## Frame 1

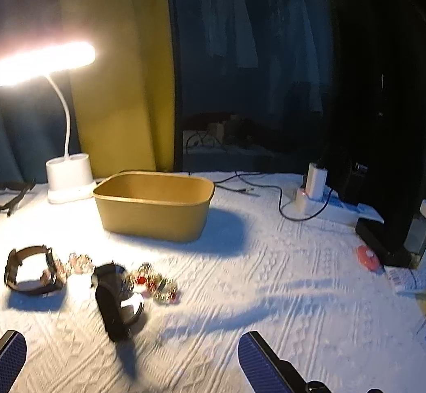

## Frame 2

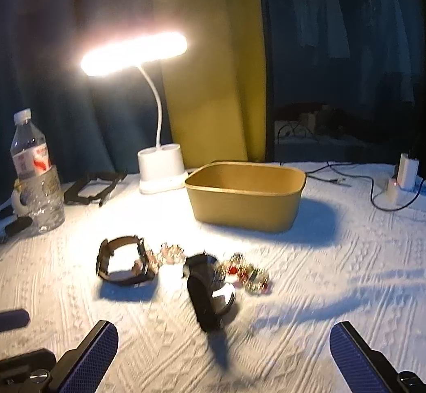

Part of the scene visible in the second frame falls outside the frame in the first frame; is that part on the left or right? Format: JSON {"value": "left"}
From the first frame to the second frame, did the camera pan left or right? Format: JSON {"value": "left"}
